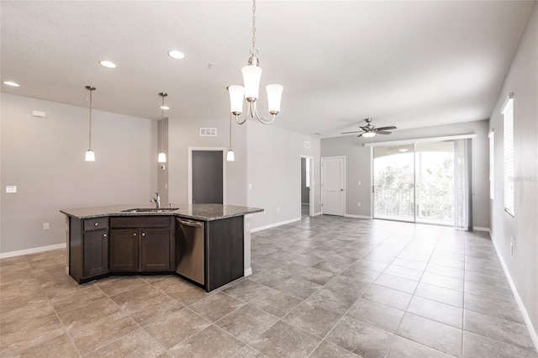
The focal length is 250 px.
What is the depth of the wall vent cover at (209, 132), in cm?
591.4
